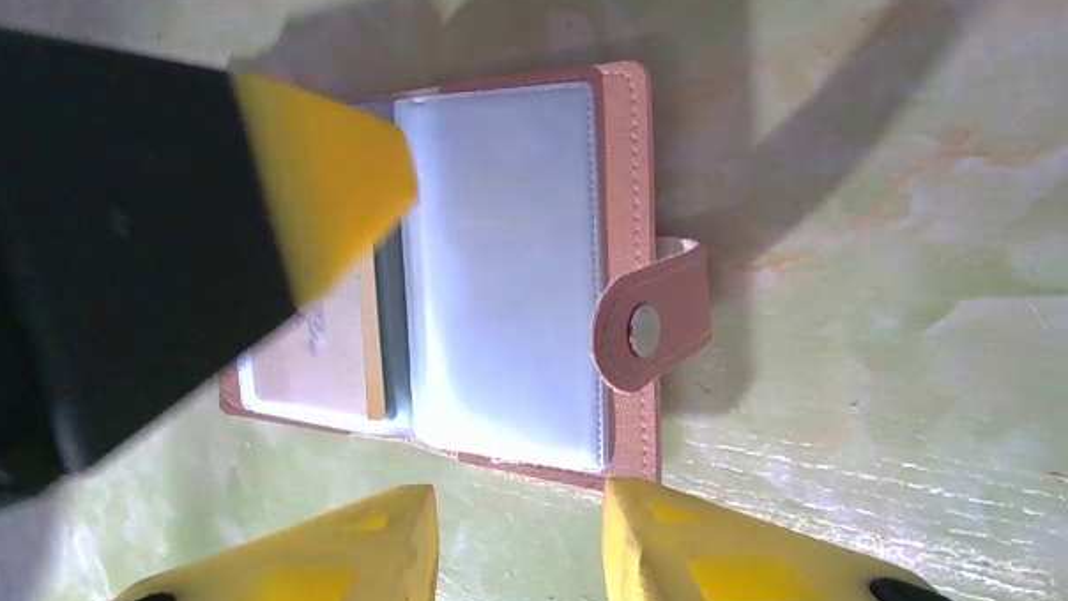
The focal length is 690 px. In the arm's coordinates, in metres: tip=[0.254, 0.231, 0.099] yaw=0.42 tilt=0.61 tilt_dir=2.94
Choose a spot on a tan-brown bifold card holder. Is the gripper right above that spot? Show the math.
Tan-brown bifold card holder: at (508, 333)
Where the gripper would land: (694, 362)
Error right in the image ≈ -0.044 m
Error up in the image ≈ 0.007 m
Image right, in the arm's axes = (cos(yaw), sin(yaw)) = (cos(0.42), sin(0.42)) = (0.913, 0.408)
Image up, in the arm's axes = (-sin(yaw), cos(yaw)) = (-0.408, 0.913)
Move = error right × image right + error up × image up = -0.044 × (0.913, 0.408) + 0.007 × (-0.408, 0.913) = (-0.043, -0.012) m
New position = tip + move = (0.254, 0.231) + (-0.043, -0.012) = (0.211, 0.219) m
Length of the move = √((-0.043)² + (-0.012)²) = 0.045 m
Lined up (within 0.02 m)? 0.045 ≥ 0.02, so no
